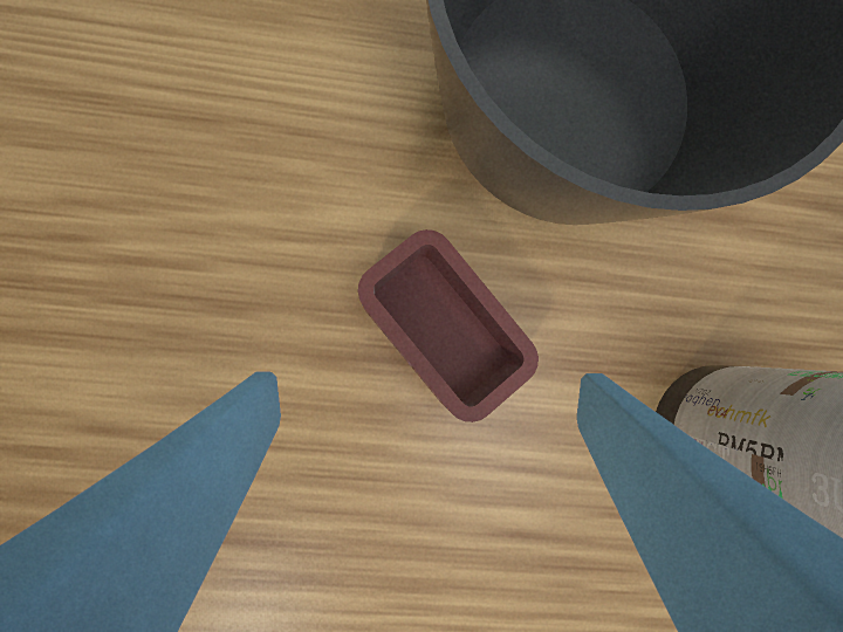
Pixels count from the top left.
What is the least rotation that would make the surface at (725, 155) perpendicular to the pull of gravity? 77°
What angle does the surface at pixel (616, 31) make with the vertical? 90°
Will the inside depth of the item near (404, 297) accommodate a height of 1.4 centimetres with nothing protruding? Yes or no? yes
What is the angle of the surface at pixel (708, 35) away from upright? 13°
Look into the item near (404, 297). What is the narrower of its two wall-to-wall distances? 3.1 centimetres
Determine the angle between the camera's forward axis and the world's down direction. 6°
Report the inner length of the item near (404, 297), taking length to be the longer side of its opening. 6.2 centimetres
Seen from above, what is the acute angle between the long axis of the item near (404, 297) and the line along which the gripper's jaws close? 50°
